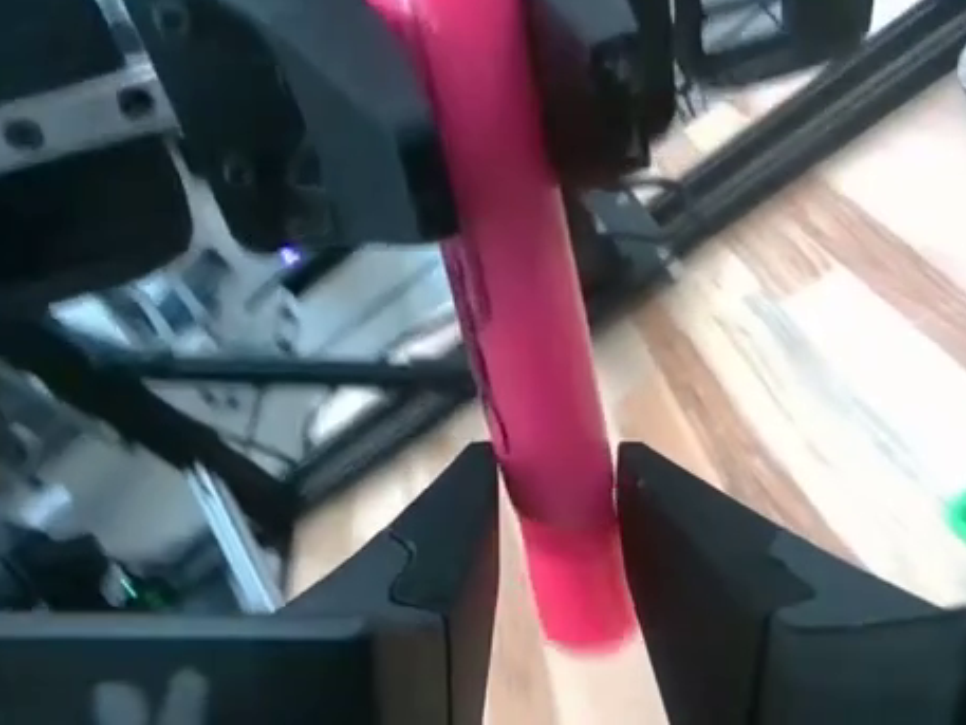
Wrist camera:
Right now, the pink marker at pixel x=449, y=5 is 7 centimeters from the gripper tips.
